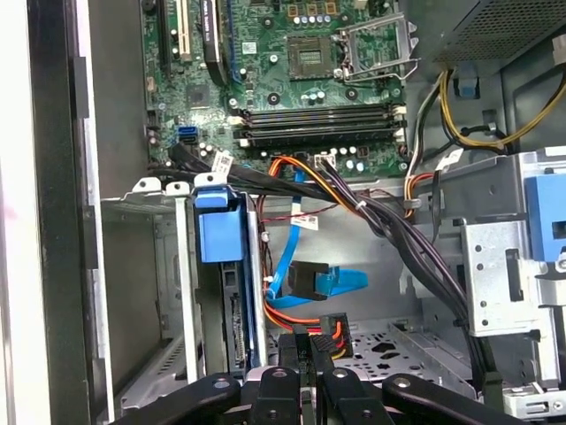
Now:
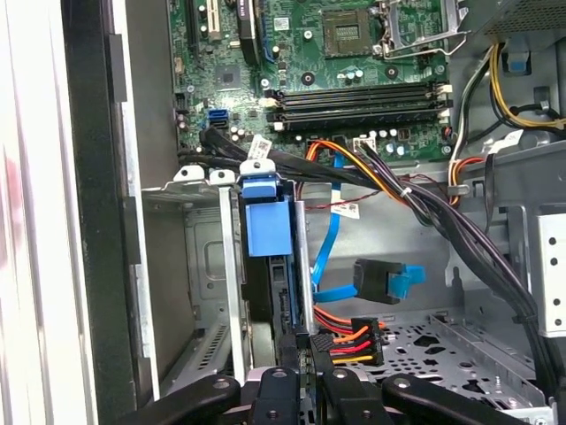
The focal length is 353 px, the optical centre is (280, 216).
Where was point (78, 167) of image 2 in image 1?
[40, 178]
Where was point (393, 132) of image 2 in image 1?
[352, 149]
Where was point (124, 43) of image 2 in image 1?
[87, 65]
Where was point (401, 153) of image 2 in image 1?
[360, 169]
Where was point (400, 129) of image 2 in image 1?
[359, 147]
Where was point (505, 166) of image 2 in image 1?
[450, 181]
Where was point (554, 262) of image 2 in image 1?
[480, 267]
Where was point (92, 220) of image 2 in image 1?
[52, 227]
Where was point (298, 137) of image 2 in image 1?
[263, 153]
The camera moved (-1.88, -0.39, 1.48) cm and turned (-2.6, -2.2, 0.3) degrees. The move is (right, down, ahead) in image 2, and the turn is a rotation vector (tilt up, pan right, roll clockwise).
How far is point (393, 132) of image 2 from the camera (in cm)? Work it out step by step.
Match in image 1: (352, 149)
Lens distortion: small
Corrected for the turn = (352, 149) rotated by (2.6, 2.2, -0.3) degrees = (367, 131)
Parallax in x = 367 − 393 = -26 px
Pixels from centre = 367 − 280 = 87 px
Depth = (focal length × move right − pixels from centre × move ahead) ÷ parallax = (353 × (-1.88) − 87 × 1.48) ÷ (-26) = (-663.64 − 128.76) ÷ (-26) = -792.4 ÷ (-26) = 30.5 cm
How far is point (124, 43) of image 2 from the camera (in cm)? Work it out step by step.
Match in image 1: (87, 65)
Lens distortion: small
Corrected for the turn = (87, 65) rotated by (2.6, 2.2, -0.3) degrees = (100, 50)
Parallax in x = 100 − 124 = -24 px
Pixels from centre = 100 − 280 = -180 px
Depth = (focal length × move right − pixels from centre × move ahead) ÷ parallax = (353 × (-1.88) − (-180) × 1.48) ÷ (-24) = (-663.64 − (-266.4)) ÷ (-24) = -397.24 ÷ (-24) = 16.6 cm
